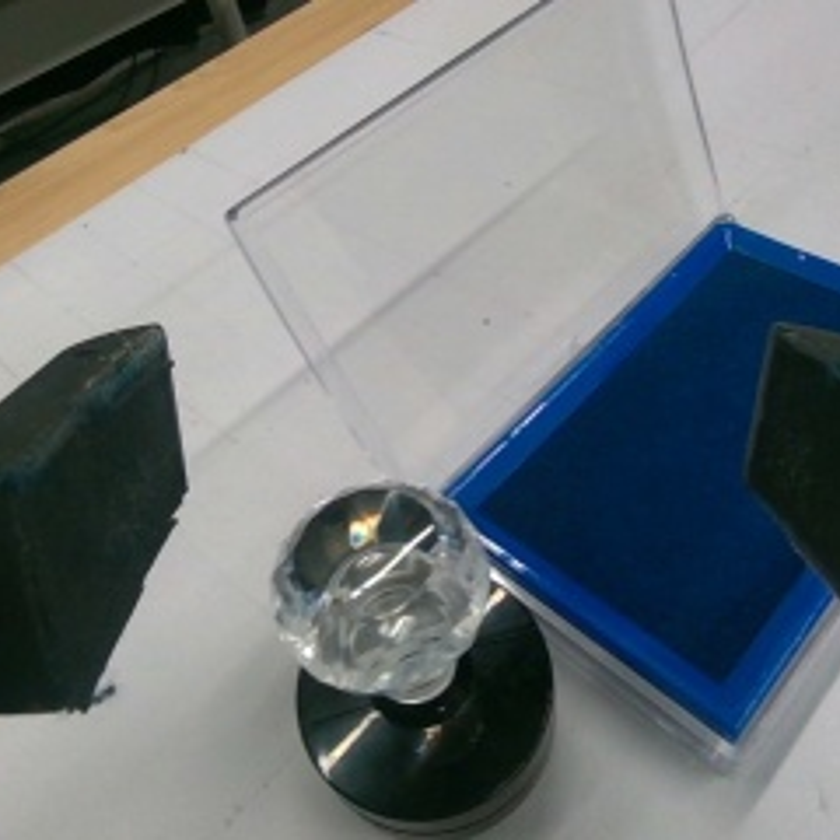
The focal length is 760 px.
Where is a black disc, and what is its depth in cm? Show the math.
Position in the image: (435, 761)
Edges: (327, 779), (552, 681)
Apparent size = sqrt((552 - 327)**2 + (779 - 681)**2) = 245 px
Real size ~ 4.7 cm
Depth = focal length * real size / apparent size = 760 * 4.7 / 245 = 14.6 cm
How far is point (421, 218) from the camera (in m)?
0.18
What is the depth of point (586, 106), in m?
0.20
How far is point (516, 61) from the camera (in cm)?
17.7
